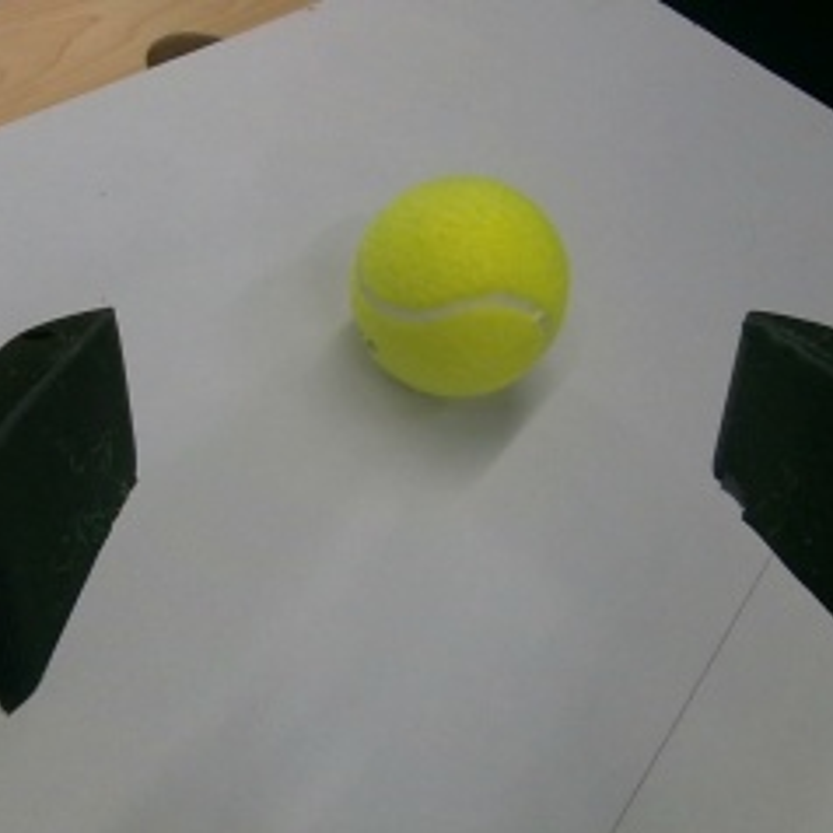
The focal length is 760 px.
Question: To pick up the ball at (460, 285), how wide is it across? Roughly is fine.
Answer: approx. 6 centimeters

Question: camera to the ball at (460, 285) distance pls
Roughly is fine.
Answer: approx. 20 centimeters

